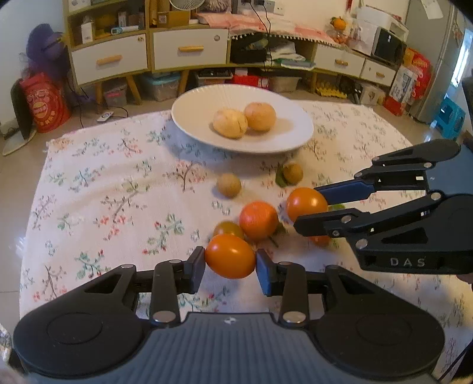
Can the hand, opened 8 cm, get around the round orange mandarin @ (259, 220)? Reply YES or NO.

YES.

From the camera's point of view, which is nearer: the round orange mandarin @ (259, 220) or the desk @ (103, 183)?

The round orange mandarin.

